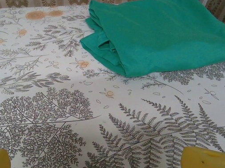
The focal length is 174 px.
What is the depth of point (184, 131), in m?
0.18
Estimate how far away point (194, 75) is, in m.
0.24
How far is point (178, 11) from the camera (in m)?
0.31
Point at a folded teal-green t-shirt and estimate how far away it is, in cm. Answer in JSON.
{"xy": [159, 33], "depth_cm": 26.8}
